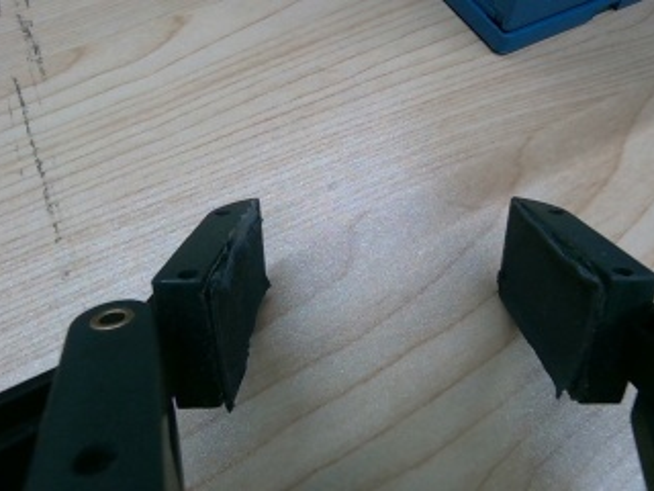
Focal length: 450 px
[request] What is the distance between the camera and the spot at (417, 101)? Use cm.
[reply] 13.5 cm or so.
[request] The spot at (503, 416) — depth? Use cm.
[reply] It's 9.3 cm away.
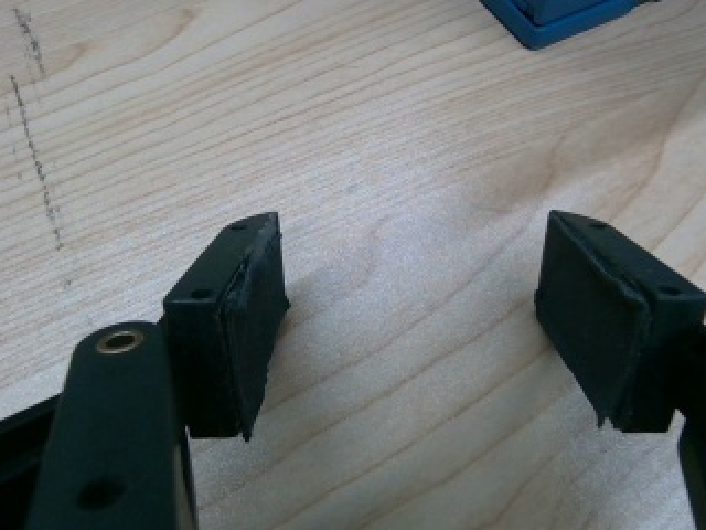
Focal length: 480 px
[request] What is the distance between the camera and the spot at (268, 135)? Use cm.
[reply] 13.3 cm or so.
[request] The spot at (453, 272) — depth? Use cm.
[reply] It's 11.2 cm away.
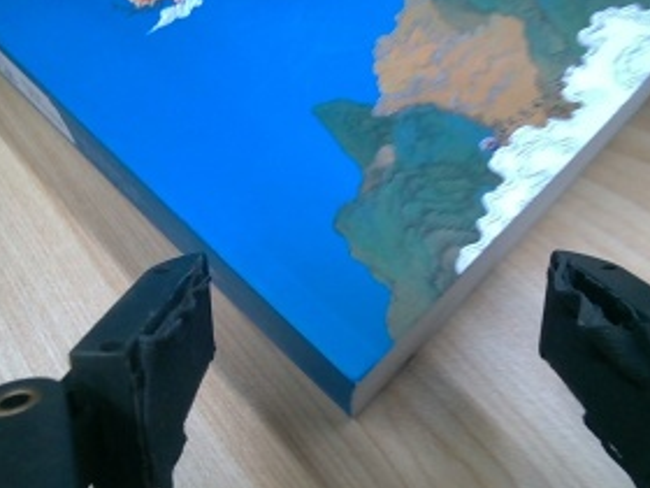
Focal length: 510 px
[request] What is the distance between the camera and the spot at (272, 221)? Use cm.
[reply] 11.4 cm or so.
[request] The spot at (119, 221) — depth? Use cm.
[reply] It's 15.2 cm away.
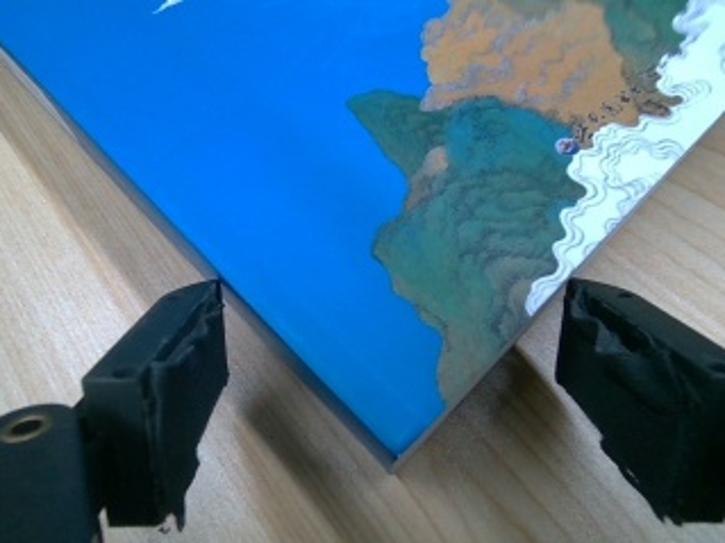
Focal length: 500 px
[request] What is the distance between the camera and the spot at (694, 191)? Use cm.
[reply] 13.0 cm or so.
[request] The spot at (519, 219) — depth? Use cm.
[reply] It's 9.0 cm away.
